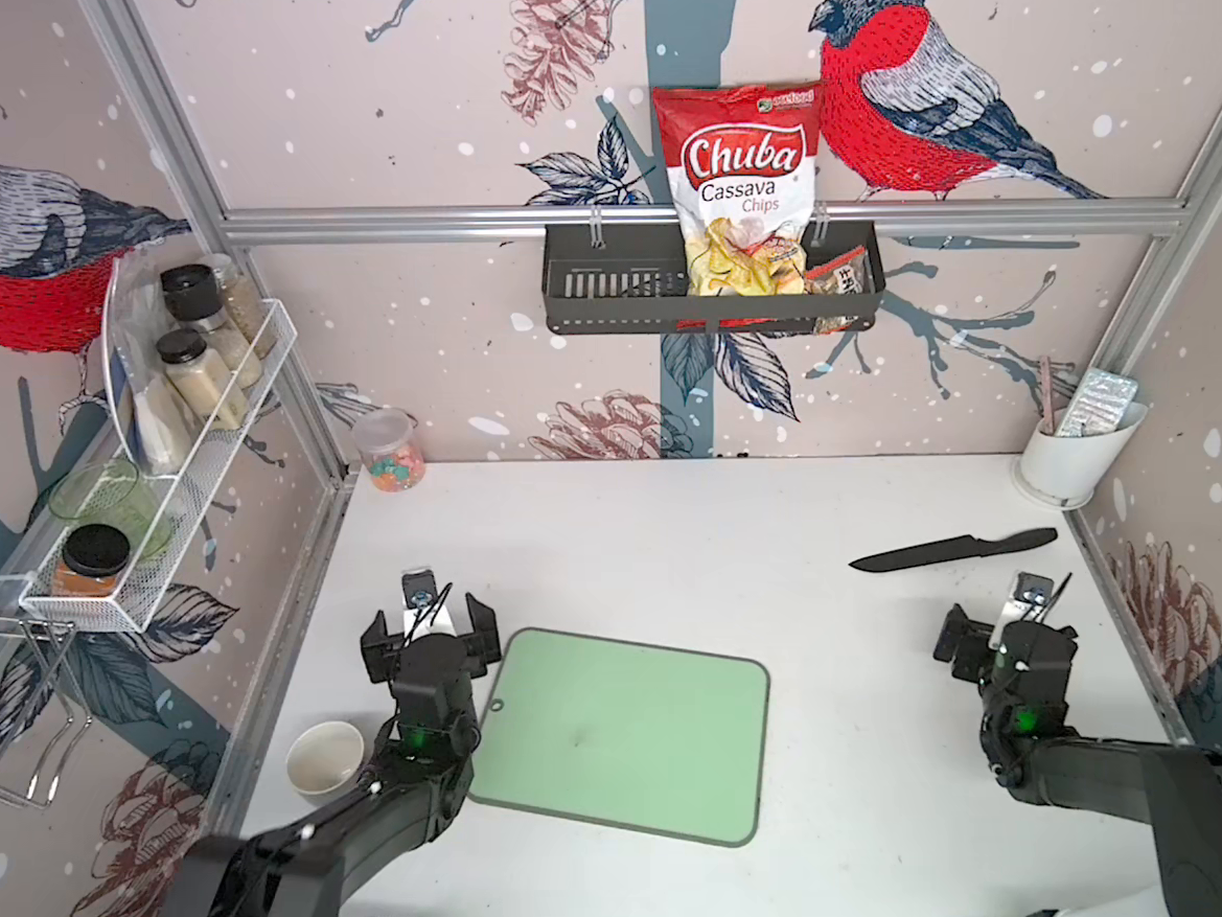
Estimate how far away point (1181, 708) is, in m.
0.990
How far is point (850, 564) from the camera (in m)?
1.097
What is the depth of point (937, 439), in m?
1.251
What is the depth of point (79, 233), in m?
0.759
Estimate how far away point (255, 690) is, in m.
1.032
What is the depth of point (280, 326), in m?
0.919
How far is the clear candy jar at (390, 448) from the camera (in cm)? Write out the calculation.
Physical span ≈ 13.5 cm
Edge pixels: (381, 405), (398, 492)
Apparent span = √((398 - 381)² + (492 - 405)²) = 89 px
Focal length ≈ 760 px
Depth = focal length × physical span / apparent span = 760 × 13.5 / 89 = 115.3 cm
